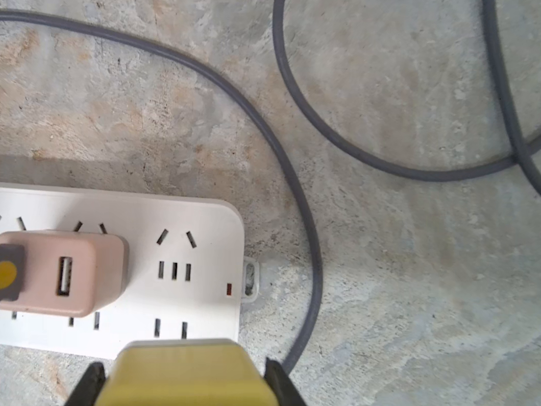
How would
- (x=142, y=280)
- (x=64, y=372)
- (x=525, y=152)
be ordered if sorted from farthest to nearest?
(x=525, y=152), (x=64, y=372), (x=142, y=280)

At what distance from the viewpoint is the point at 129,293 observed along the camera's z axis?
15.4cm

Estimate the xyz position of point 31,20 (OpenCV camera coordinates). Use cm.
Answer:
(-13.5, -9.8, 16.4)

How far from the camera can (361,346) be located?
0.200 metres

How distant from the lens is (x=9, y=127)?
0.166 meters

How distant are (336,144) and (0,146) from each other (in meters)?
0.190

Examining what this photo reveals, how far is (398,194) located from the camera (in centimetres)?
20.1

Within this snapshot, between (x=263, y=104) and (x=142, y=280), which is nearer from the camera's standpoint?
(x=142, y=280)

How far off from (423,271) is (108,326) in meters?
0.161

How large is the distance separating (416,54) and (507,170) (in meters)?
0.070

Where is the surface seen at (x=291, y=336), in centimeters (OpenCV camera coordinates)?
(0.8, 6.5, 19.5)

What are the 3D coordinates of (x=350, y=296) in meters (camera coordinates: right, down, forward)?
(0.038, 0.045, 0.199)

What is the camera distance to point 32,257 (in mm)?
110

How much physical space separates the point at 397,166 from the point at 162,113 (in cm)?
12.6

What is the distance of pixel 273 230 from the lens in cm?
19.2

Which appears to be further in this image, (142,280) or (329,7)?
(329,7)

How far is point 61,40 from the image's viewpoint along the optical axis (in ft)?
0.558

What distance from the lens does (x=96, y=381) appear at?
7.9cm

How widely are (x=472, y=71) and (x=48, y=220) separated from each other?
226mm

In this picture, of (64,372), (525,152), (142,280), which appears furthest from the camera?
(525,152)

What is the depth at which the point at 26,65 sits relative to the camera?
0.167 m

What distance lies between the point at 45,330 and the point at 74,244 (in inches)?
2.62
